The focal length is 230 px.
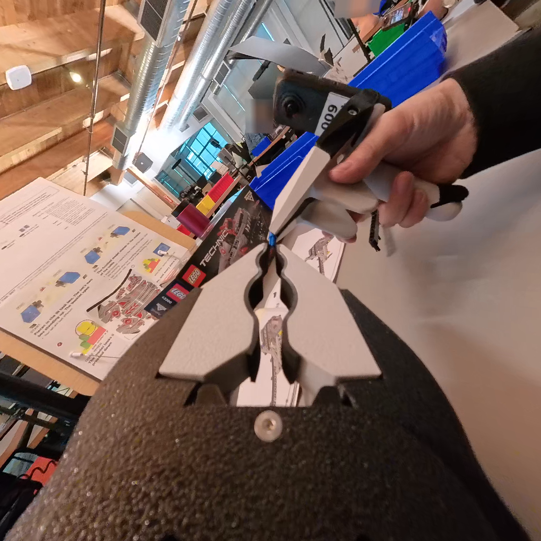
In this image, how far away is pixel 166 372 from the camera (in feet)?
0.21

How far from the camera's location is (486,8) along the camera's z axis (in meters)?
0.60

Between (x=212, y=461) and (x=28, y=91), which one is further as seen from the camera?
(x=28, y=91)

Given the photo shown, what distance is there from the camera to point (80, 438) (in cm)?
5.1

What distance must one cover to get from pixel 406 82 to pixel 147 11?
412.6cm

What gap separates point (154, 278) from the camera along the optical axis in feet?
1.53

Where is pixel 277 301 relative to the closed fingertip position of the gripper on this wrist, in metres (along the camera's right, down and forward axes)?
(0.012, 0.064, 0.213)

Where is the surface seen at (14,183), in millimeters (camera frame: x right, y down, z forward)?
(-4532, -1534, 4019)

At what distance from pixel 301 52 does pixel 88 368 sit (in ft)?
4.92

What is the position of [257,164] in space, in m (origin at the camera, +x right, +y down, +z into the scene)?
(-0.203, -1.613, 3.442)

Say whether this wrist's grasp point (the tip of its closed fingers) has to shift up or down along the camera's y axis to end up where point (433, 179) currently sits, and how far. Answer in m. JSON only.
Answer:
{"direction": "up", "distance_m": 0.060}

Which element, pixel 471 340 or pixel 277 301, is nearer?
pixel 471 340

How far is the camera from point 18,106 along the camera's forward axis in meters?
3.29

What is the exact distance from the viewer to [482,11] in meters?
0.60

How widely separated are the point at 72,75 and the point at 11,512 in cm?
518.3

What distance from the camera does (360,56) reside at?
117.51 inches

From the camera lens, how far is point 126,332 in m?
0.40

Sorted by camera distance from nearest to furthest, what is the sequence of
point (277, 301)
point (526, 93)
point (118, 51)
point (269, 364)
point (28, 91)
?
1. point (526, 93)
2. point (269, 364)
3. point (277, 301)
4. point (28, 91)
5. point (118, 51)

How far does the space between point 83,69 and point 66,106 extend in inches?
24.91

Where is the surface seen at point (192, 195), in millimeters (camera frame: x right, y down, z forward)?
(-878, -833, 2538)

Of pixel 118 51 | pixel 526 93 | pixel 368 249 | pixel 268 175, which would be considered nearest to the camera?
pixel 526 93

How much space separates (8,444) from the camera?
4.082ft

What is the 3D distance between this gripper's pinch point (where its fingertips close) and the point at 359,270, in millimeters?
175

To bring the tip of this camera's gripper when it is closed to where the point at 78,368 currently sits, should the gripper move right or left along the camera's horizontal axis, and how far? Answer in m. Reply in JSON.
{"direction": "left", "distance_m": 0.315}

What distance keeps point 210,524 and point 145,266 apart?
1.665ft

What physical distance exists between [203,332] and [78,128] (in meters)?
6.46

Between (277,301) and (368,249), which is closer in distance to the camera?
(368,249)
